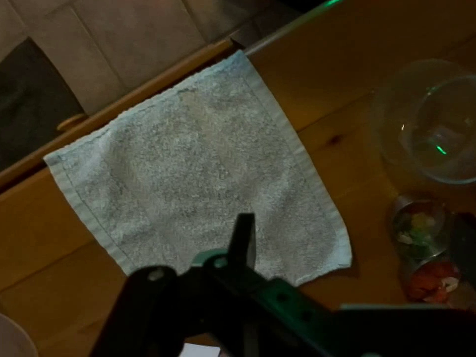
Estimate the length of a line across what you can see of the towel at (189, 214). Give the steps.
Physical span ≈ 23.4 cm
Opposite edges: (110, 256), (306, 152)
Apparent span = sqrt((306 - 110)^2 + (256 - 152)^2) = 222 px
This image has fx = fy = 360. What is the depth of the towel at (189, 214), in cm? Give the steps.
Distance from the camera = focal length * physical span / apparent span = 360 * 23.4 / 222 = 37.9 cm
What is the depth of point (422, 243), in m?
0.38
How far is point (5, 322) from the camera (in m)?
0.41
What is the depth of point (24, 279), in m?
0.40
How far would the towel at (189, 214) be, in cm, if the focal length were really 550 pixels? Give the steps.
Distance from the camera = focal length * physical span / apparent span = 550 * 23.4 / 222 = 58.0 cm
